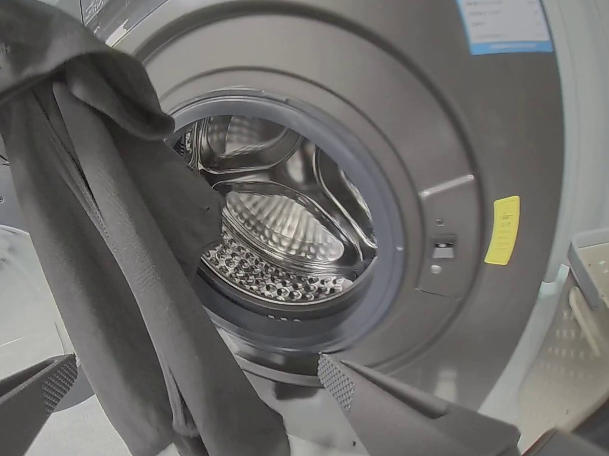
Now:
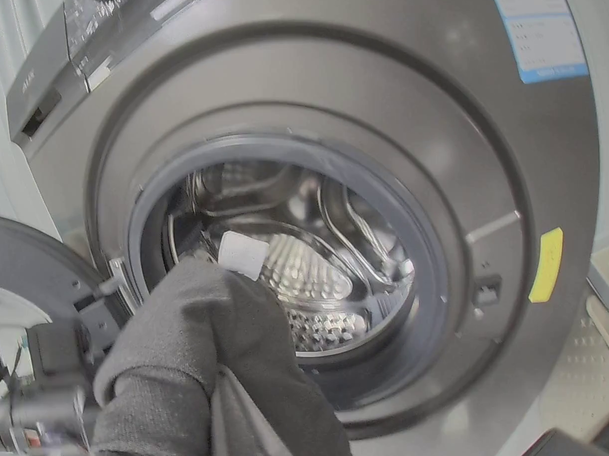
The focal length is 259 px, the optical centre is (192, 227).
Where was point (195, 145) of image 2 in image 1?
[187, 104]
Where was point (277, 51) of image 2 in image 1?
[254, 25]
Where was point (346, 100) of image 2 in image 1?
[311, 67]
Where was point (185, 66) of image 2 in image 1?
[180, 37]
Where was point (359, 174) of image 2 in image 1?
[320, 131]
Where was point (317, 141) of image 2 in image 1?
[285, 102]
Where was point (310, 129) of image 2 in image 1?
[281, 92]
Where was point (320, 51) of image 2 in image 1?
[289, 25]
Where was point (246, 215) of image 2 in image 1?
[247, 174]
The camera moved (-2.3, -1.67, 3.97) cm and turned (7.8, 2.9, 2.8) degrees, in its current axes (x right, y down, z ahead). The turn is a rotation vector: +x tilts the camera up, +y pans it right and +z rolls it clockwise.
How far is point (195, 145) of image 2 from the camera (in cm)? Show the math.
Match in image 1: (187, 104)
Lens distortion: too large to triangulate
Depth by eye ≈ 20.1 cm
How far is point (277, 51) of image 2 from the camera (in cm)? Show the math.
Match in image 1: (254, 25)
Lens distortion: too large to triangulate
Depth by eye ≈ 14.0 cm
